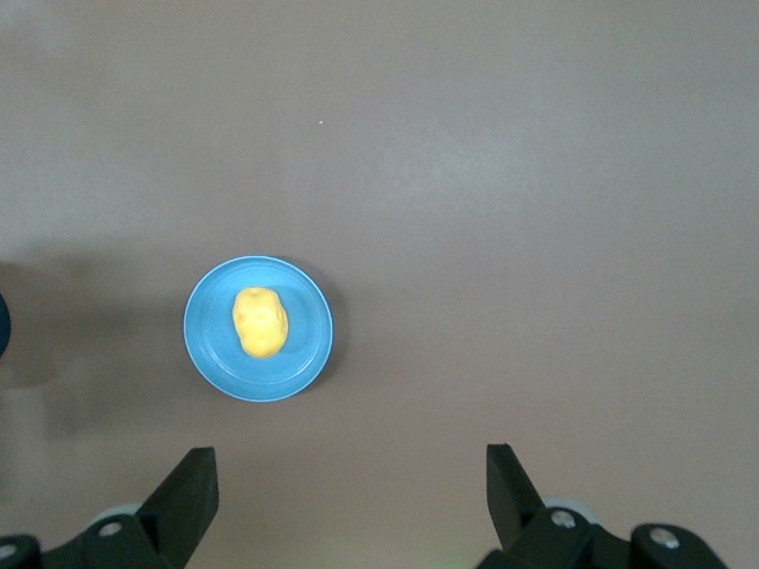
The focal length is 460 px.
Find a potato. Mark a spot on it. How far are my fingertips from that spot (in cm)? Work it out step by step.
Where the fingertips would meet: at (352, 453), depth ≈ 16.4 cm
Potato: at (259, 321), depth ≈ 57.7 cm
Ahead = object depth - fingertip depth = 57.7 - 16.4 = 41.3 cm
Right of the fingertips ≈ -14.4 cm
Down from the fingertips ≈ -1.5 cm
Distance = √(ahead² + right² + down²) = √(41.3² + (-14.4)² + (-1.5)²) = 43.8 cm
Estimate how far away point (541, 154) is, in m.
0.592
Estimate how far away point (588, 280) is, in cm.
61.5
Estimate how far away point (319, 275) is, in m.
0.617
